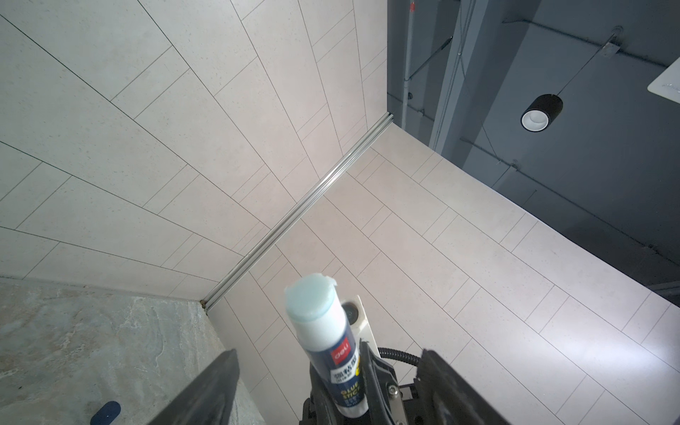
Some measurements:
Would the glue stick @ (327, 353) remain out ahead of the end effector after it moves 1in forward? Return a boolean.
false
